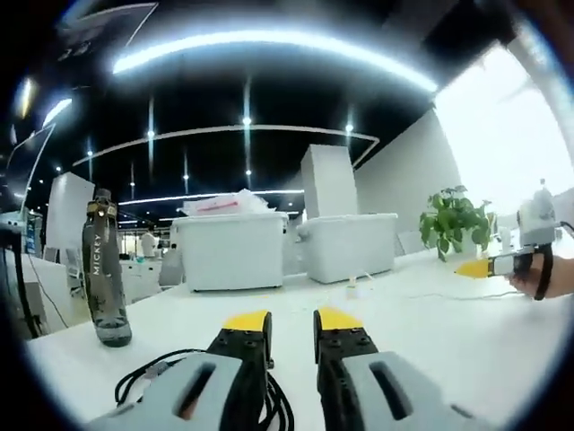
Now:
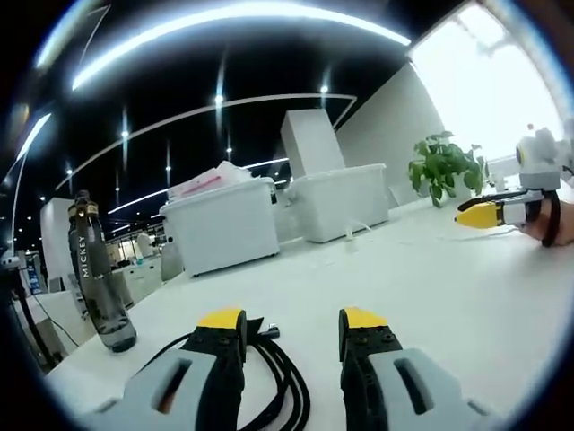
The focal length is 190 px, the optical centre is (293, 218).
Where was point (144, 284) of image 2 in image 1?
[140, 282]
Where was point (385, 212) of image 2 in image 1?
[390, 260]
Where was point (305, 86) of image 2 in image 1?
[329, 122]
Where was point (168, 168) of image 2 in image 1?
[185, 177]
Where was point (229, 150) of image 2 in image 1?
[248, 172]
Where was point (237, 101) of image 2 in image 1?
[262, 126]
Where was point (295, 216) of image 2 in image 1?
[303, 254]
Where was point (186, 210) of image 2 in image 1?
[199, 227]
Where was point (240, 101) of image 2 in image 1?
[265, 126]
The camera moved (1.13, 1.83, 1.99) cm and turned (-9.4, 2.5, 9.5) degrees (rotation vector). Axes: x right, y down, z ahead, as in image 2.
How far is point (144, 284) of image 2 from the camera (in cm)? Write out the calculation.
Match in image 1: (140, 282)
Lens distortion: too large to triangulate
Depth by eye ≈ 190.9 cm
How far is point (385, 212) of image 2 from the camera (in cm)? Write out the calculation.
Match in image 1: (390, 260)
Lens distortion: too large to triangulate
Depth by eye ≈ 73.3 cm
